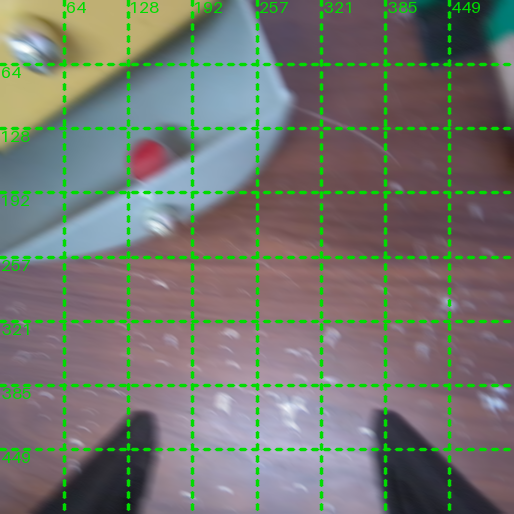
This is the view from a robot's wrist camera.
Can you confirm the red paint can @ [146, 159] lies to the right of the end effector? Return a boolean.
False

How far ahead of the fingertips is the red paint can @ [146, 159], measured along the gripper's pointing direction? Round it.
About 7 inches.

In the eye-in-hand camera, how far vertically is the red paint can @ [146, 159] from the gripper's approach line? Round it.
Offset is 2 inches up.

